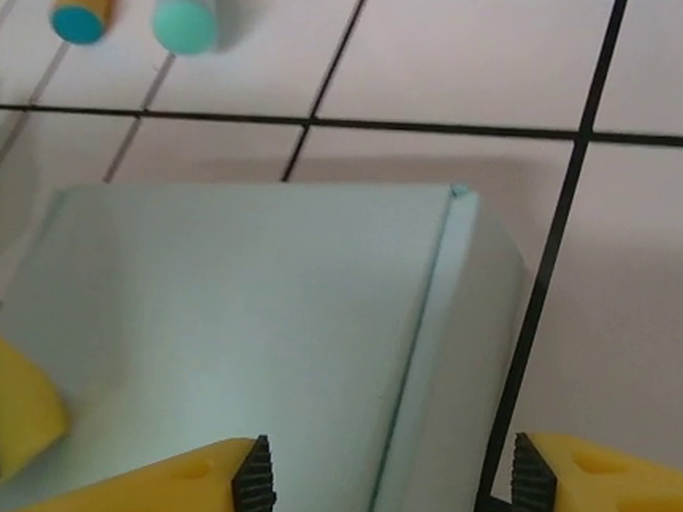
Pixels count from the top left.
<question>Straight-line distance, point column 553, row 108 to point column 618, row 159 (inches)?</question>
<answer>1.0in.</answer>
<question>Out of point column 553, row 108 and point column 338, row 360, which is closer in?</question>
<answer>Point column 338, row 360.</answer>
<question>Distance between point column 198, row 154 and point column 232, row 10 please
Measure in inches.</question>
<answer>3.1in.</answer>
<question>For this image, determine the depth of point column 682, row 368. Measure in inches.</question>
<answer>5.3in.</answer>
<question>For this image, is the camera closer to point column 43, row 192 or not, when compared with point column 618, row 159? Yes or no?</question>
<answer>No.</answer>
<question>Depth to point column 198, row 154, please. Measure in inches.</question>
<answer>10.0in.</answer>
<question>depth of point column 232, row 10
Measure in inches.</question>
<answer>11.2in.</answer>
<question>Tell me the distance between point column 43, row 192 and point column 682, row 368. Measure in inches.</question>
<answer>11.0in.</answer>
